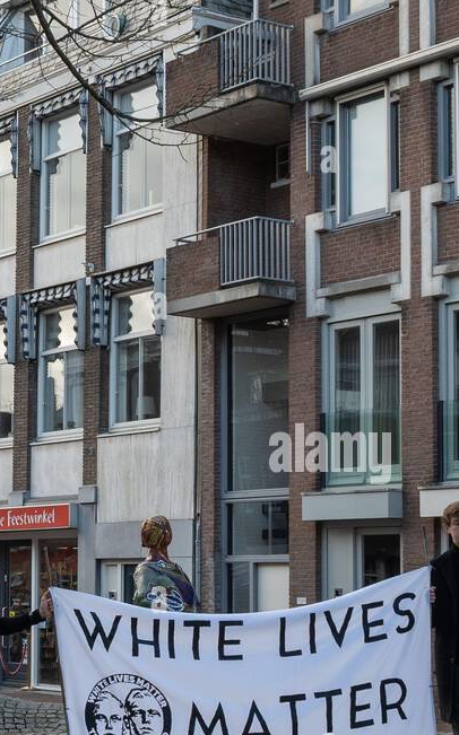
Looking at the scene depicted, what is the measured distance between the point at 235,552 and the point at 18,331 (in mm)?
7623

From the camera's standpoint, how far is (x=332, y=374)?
22502 mm

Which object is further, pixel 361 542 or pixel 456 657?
pixel 361 542

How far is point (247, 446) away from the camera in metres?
24.2

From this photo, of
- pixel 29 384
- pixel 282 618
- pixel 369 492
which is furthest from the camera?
pixel 29 384

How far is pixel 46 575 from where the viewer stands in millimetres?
28488

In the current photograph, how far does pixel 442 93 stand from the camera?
21.1 metres

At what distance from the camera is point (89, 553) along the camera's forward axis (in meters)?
26.8

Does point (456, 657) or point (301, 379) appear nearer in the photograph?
point (456, 657)

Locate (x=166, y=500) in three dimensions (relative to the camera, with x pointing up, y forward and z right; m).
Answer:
(-2.21, 25.18, -1.04)

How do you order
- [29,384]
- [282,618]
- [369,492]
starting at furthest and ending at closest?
[29,384] → [369,492] → [282,618]

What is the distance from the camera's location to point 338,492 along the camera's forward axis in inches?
846

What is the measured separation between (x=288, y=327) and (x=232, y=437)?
2.13 meters

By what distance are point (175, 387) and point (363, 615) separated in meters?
15.9

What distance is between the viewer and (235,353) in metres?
24.6

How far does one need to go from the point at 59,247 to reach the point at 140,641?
19807 millimetres

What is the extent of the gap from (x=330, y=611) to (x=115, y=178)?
61.4ft

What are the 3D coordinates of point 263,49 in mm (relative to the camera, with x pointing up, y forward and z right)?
(4829, 23698, 541)

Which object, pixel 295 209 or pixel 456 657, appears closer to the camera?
pixel 456 657

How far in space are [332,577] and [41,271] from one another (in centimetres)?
987

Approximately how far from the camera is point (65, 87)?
94.2 feet

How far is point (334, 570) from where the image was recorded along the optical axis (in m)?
22.1

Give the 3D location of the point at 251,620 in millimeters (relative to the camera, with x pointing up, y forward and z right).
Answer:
(-1585, 9453, 134)
